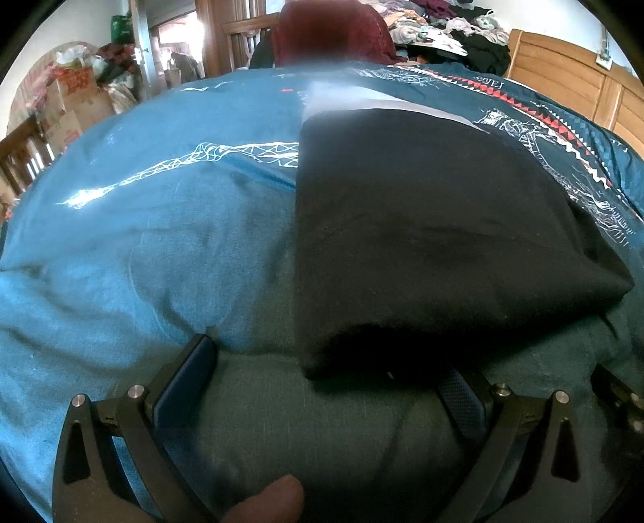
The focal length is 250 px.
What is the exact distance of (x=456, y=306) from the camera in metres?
0.067

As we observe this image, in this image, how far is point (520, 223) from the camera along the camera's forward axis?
97 mm

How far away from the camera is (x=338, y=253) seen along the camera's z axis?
0.289ft

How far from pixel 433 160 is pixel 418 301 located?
0.341ft

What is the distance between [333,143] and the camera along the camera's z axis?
0.478 feet

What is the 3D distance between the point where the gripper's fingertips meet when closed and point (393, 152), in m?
0.113

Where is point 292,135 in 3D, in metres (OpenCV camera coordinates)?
(-0.028, -0.133, 0.222)

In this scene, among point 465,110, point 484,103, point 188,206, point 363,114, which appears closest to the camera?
point 188,206

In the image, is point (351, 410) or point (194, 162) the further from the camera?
point (194, 162)

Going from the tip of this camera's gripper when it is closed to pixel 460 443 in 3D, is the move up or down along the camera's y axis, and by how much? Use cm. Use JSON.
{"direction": "down", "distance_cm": 2.9}

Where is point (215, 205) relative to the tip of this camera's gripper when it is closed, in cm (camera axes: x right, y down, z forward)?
(-6.4, -7.4, 1.1)

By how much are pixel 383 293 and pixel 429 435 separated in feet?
0.180

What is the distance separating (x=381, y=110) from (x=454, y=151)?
0.085m

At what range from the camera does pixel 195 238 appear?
0.402 feet

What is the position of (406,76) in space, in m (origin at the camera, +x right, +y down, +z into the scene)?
(0.255, -0.572, 0.541)

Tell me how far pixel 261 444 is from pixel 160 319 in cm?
6.7

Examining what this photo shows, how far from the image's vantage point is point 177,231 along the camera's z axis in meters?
0.126

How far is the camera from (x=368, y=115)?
17.9cm

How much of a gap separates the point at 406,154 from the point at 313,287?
0.104 metres

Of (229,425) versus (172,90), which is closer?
(229,425)

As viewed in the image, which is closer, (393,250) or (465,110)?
(393,250)

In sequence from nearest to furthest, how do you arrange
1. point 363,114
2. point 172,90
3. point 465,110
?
point 363,114 < point 465,110 < point 172,90

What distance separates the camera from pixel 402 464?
60mm

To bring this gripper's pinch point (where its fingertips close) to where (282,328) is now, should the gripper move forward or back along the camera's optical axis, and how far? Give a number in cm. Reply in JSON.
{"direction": "back", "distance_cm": 3.9}

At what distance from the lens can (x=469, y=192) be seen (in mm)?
110

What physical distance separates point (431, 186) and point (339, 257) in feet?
0.213

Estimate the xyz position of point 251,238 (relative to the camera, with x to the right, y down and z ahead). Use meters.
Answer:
(-0.035, -0.016, 0.123)
